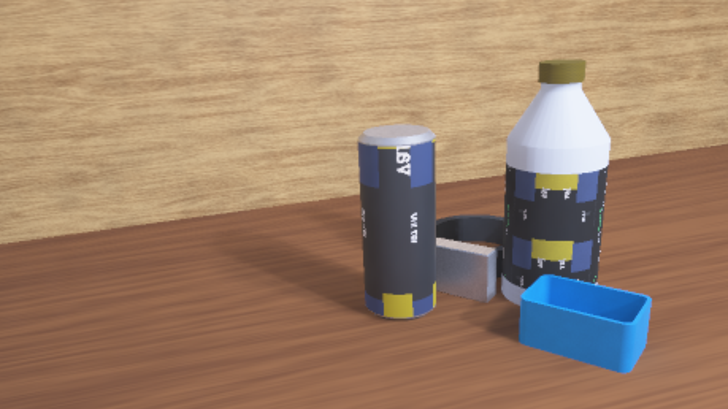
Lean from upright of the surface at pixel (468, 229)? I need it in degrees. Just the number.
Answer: 0
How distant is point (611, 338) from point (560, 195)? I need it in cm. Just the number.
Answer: 10.0
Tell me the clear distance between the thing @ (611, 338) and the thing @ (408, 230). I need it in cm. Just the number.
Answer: 6.5
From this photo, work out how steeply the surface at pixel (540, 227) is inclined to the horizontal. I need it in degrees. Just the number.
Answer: 90
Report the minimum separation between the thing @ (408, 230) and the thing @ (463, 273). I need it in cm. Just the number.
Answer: 1.0
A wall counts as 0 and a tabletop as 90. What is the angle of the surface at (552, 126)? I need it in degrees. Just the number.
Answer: 32
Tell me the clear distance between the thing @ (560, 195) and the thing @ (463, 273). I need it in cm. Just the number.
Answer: 0.6
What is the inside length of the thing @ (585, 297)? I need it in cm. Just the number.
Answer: 6.5
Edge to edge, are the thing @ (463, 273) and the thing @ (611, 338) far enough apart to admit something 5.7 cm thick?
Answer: No.
